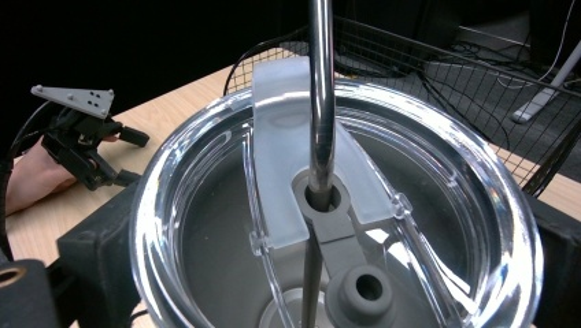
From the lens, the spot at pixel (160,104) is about 0.57 m away.
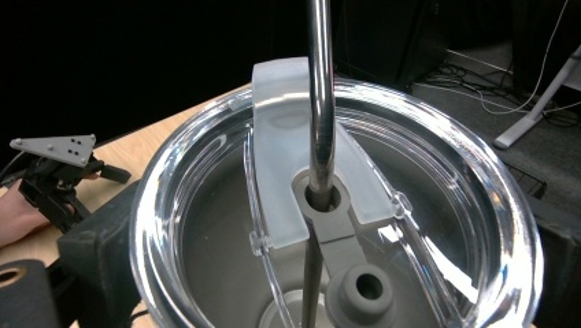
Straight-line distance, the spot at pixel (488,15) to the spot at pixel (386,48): 0.80 m.
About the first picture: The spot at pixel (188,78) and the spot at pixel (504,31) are 1.96 m apart.
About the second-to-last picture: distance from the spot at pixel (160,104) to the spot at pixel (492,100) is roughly 1.74 m
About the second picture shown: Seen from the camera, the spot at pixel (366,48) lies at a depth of 1.66 m.
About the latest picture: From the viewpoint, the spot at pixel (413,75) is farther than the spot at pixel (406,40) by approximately 0.25 m.
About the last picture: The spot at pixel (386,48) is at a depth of 1.60 m.
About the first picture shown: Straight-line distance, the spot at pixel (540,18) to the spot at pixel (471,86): 0.49 m.
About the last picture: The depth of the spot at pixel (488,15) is 1.83 m.
